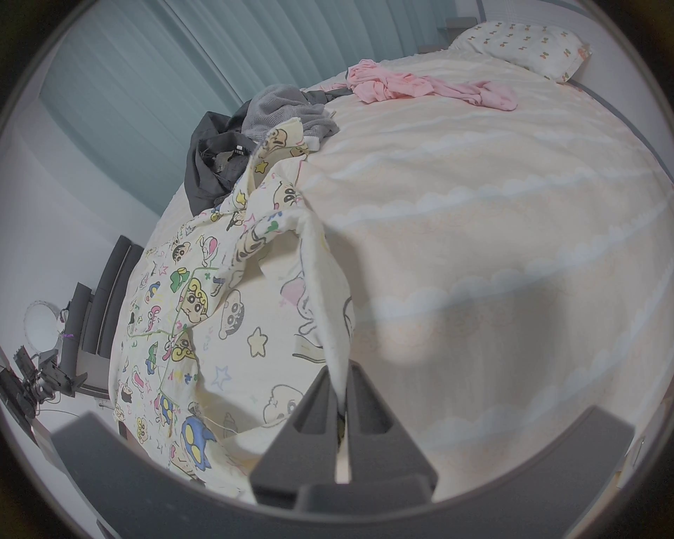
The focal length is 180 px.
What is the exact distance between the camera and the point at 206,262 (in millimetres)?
220

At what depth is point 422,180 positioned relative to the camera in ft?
0.47

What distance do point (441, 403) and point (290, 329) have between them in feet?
0.34

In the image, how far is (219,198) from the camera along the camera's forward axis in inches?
10.77

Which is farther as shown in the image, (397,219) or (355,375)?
(397,219)

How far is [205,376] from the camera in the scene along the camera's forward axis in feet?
0.45

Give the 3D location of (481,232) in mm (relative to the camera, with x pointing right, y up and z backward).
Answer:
(103, 27, -107)

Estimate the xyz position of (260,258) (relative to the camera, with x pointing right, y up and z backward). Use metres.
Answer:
(-0.066, 0.010, -0.151)

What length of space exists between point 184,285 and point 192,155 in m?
0.24

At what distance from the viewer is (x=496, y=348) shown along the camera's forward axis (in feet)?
0.24

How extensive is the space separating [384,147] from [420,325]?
19.4cm

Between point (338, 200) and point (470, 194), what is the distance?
4.50 inches

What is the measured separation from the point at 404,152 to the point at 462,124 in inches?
4.07

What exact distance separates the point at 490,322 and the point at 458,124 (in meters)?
0.24

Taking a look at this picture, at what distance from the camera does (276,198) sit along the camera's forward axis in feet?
0.56

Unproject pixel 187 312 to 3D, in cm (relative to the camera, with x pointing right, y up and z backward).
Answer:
(-16.9, -4.8, -16.8)

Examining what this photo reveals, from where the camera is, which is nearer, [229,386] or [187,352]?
[229,386]

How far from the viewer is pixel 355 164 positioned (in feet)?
0.60

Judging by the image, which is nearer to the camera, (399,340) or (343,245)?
(399,340)

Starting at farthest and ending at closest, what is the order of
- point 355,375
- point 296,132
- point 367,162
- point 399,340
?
point 296,132, point 367,162, point 399,340, point 355,375

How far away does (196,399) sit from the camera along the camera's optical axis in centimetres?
12.6

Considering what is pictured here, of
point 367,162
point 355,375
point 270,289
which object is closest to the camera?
point 355,375

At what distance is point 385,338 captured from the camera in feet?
0.33
